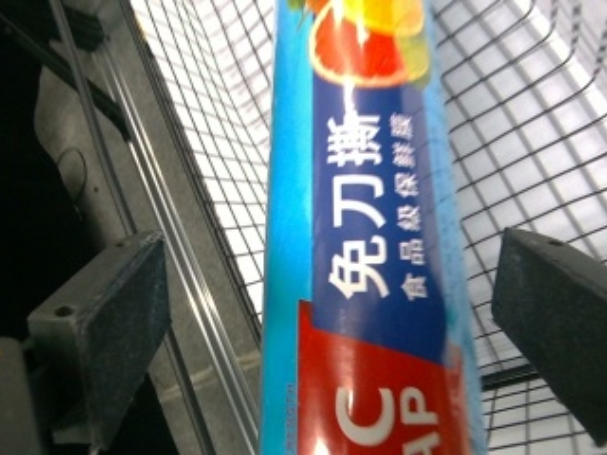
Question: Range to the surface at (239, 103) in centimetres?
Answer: 25.3 centimeters.

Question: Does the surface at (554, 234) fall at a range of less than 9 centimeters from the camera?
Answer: No.

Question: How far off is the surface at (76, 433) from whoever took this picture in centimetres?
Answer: 6.7 centimeters.

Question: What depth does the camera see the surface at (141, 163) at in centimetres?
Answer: 134.3 centimeters.

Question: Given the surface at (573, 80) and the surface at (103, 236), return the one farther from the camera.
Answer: The surface at (103, 236).

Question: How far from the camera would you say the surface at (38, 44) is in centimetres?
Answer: 122.2 centimeters.

